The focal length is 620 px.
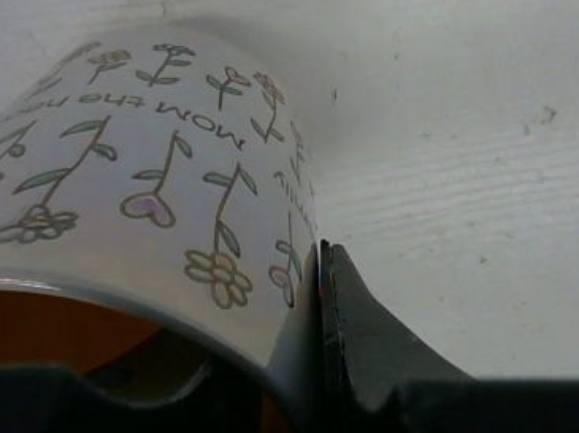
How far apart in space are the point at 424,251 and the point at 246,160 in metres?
0.123

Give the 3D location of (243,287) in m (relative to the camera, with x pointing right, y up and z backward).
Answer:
(-0.007, -0.010, -0.093)

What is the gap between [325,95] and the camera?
0.679ft

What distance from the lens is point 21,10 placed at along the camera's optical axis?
0.202m

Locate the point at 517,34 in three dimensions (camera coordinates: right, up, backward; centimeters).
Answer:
(7.5, 6.0, -19.5)

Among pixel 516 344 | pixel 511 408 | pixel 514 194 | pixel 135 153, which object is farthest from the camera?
pixel 516 344

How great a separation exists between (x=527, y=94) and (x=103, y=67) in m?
0.140

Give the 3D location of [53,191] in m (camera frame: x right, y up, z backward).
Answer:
(-0.035, 0.004, -0.093)

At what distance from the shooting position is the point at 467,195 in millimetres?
217

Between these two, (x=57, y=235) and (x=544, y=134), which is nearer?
(x=57, y=235)

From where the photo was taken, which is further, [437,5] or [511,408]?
[437,5]

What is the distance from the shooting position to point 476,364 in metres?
0.243

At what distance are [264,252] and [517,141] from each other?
0.137 meters

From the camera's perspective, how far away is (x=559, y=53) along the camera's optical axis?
197 mm

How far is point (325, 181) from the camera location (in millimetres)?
218

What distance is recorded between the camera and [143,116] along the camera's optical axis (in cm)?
11.3

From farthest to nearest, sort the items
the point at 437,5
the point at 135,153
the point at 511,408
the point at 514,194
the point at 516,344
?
1. the point at 516,344
2. the point at 514,194
3. the point at 437,5
4. the point at 135,153
5. the point at 511,408

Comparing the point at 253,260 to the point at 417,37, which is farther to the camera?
the point at 417,37

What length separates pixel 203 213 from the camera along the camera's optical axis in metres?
0.099

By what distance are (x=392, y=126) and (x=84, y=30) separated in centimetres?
10.7

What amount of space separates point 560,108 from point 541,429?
0.633 ft

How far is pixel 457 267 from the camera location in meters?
0.228
